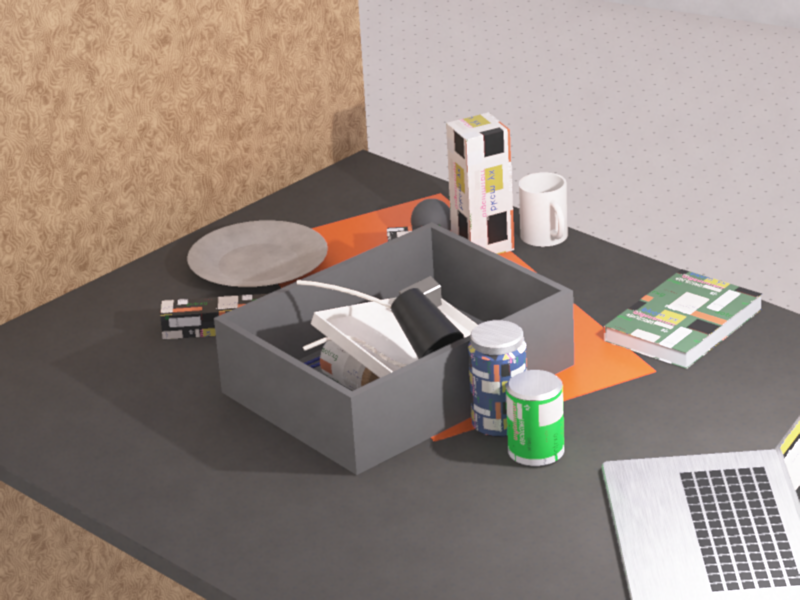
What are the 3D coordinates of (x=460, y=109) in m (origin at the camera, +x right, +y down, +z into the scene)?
(0.151, -0.476, 6.018)

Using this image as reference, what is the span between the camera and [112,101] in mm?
3626

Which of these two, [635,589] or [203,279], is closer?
[635,589]

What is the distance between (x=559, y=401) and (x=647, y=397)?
0.708ft

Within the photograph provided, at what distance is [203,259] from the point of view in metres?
3.721

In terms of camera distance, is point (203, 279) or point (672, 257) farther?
point (672, 257)

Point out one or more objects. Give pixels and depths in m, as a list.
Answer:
- can (535,418): 3.143 m
- box (481,181): 3.638 m

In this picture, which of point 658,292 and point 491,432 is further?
point 658,292

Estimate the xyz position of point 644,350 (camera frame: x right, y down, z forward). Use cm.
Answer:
(34.7, 7.2, 342.0)

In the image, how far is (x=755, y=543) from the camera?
2985mm

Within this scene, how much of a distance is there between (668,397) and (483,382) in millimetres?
282

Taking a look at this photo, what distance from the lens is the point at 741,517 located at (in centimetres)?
303.5

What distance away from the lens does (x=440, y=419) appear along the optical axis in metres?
3.260

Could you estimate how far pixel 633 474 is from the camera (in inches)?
123.41

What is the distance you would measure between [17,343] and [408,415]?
2.204 feet

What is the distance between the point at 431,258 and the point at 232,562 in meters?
0.710

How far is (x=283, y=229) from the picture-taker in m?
3.788

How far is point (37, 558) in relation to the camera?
3.810 m
